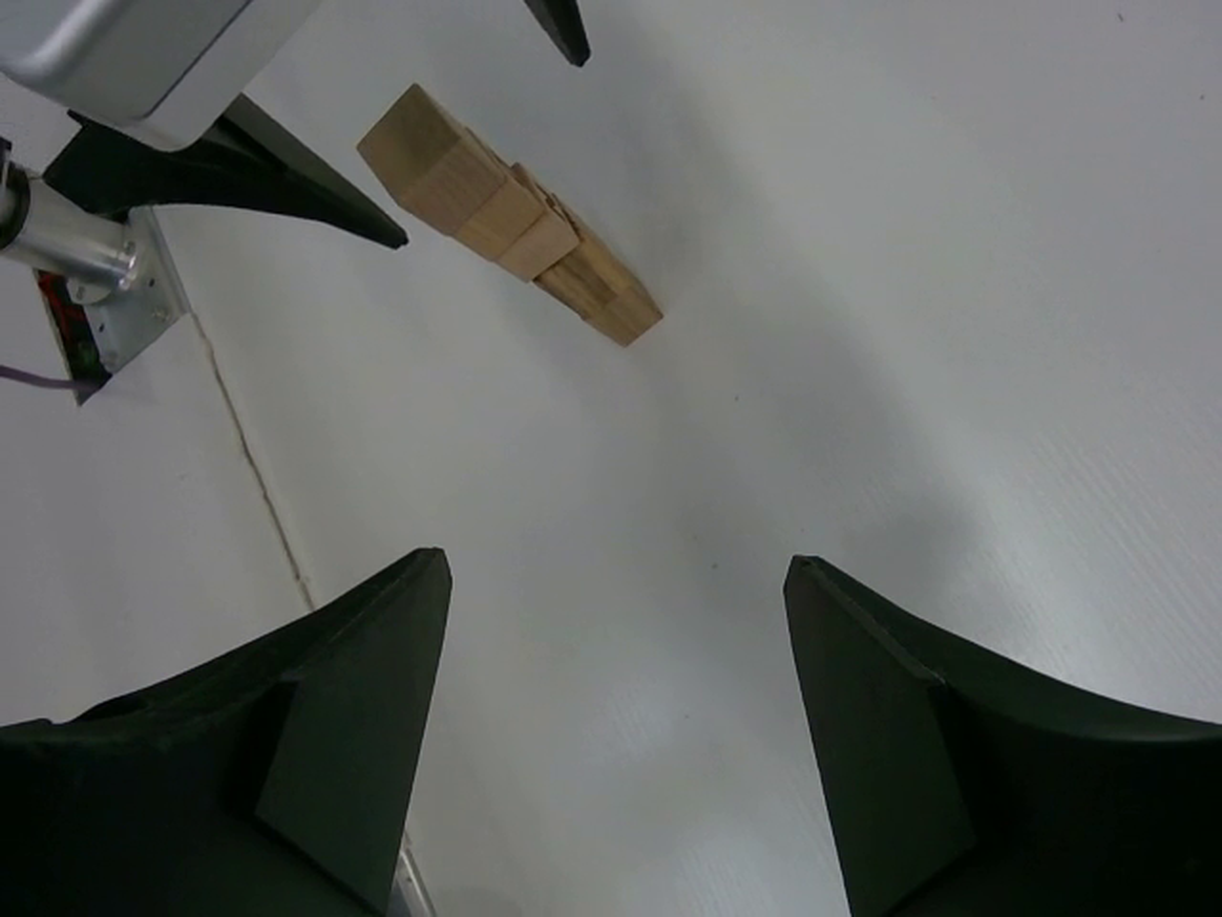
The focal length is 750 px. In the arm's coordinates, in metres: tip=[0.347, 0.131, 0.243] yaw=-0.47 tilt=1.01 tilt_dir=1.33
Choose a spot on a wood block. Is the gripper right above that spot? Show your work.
Wood block: pixel (592, 281)
Going straight down, the gripper lands at: (785, 561)
Error right in the picture ≈ -0.073 m
Error up in the picture ≈ 0.130 m
Picture right, in the arm's axes = (cos(yaw), sin(yaw)) = (cos(-0.47), sin(-0.47)) = (0.892, -0.453)
Picture up, in the arm's axes = (-sin(yaw), cos(yaw)) = (0.453, 0.892)
Move = error right · picture right + error up · picture up = -0.073 · (0.892, -0.453) + 0.130 · (0.453, 0.892) = (-0.006, 0.149) m
Target = tip + move = (0.347, 0.131) + (-0.006, 0.149) = (0.341, 0.280) m
Distance to move = √((-0.006)² + 0.149²) = 0.149 m
Lined up (within 0.02 m)? 0.149 ≥ 0.02, so no
